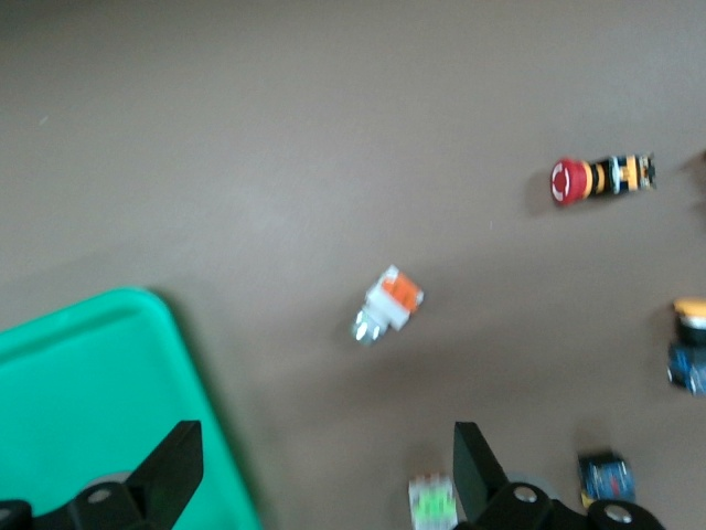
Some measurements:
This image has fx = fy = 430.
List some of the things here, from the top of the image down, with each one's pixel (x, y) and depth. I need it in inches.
red emergency stop button: [569, 177]; 13.9 in
white orange electronic component: [392, 300]; 14.0 in
green plastic tray: [88, 389]; 14.6 in

